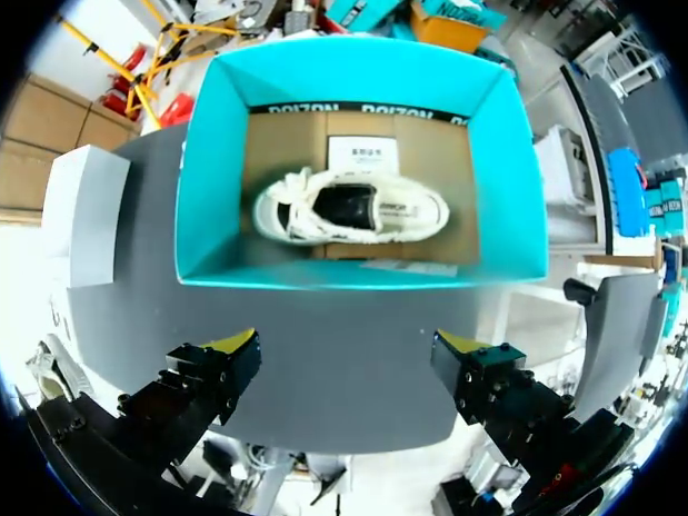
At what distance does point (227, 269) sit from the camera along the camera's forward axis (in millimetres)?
279

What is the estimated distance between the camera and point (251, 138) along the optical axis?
33.5 centimetres

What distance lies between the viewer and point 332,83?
0.27m

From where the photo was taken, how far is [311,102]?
1.019ft

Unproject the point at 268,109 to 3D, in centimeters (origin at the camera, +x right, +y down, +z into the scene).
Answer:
(-12.7, -24.6, 32.1)

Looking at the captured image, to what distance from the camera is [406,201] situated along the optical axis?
30.7cm

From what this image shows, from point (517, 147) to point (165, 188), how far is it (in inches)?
23.27

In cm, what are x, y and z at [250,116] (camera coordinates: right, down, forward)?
(-16.3, -24.4, 33.2)

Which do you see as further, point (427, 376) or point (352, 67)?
point (427, 376)

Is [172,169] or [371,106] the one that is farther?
[172,169]

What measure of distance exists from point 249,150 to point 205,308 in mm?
279

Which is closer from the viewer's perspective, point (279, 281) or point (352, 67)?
point (279, 281)

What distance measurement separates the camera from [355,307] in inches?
13.83

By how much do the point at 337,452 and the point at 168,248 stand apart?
521mm

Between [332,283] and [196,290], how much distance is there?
0.29 meters

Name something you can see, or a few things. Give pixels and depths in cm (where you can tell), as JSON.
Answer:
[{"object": "white shoe", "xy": [350, 208], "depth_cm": 27.5}, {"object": "teal shoebox", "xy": [359, 273]}]

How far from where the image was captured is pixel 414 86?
0.26 metres

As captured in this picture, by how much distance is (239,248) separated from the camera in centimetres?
33.9
